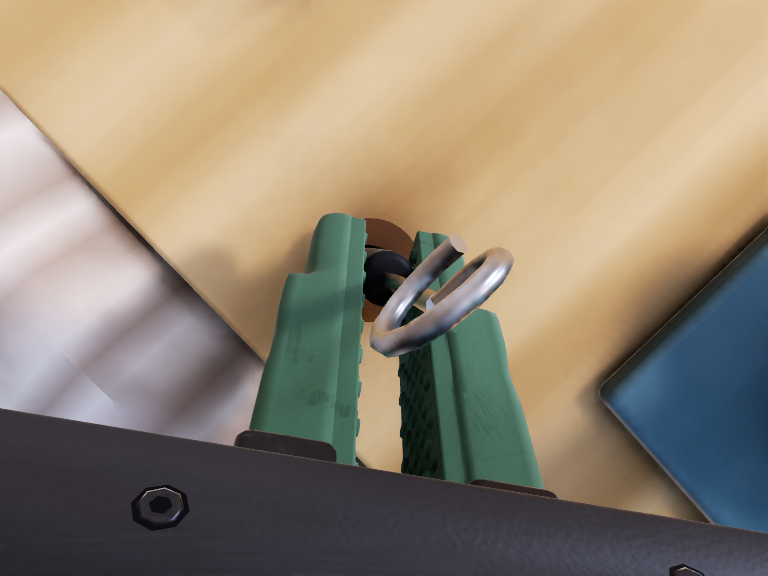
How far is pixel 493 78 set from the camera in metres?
0.19

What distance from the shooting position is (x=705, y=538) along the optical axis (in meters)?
0.07

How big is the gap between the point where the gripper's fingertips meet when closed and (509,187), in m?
0.06

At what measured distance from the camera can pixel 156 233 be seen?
0.18 metres

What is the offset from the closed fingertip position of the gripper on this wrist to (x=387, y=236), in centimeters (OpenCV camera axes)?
(0.1, -0.8, 2.4)

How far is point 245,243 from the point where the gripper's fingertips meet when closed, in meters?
0.05

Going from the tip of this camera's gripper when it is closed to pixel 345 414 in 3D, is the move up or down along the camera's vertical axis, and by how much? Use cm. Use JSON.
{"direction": "down", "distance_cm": 2.4}

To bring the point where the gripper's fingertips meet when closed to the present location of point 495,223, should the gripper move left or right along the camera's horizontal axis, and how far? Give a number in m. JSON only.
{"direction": "right", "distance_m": 0.033}

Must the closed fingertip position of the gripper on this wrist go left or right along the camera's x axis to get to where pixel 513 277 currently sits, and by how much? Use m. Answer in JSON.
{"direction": "right", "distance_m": 0.039}

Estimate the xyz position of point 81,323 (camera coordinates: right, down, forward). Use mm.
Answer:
(-78, 9, 169)

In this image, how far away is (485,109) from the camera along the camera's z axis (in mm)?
191

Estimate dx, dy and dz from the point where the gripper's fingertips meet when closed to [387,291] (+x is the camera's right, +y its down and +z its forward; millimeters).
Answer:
(1, 7, -16)

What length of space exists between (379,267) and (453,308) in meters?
0.07

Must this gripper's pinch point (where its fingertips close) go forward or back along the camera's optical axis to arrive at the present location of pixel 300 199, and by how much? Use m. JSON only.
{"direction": "forward", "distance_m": 0.034}

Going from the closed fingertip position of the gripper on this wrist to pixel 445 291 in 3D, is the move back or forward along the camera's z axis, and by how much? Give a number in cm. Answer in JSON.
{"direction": "back", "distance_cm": 7.2}

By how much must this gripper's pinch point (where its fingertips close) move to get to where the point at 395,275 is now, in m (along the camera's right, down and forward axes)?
(0.003, 0.004, -0.031)

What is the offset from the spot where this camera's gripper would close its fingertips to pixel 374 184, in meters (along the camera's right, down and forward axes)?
(-0.002, -0.023, 0.036)

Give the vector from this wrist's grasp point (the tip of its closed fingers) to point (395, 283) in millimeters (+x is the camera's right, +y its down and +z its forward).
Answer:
(2, 5, -40)
